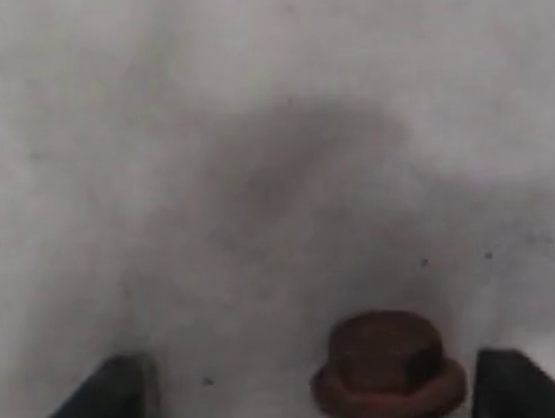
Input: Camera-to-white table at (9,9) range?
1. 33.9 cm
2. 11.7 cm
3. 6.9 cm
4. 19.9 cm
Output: 2. 11.7 cm
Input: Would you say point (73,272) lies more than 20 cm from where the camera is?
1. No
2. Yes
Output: 1. No
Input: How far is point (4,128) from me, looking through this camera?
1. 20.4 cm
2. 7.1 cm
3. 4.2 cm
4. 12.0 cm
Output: 4. 12.0 cm
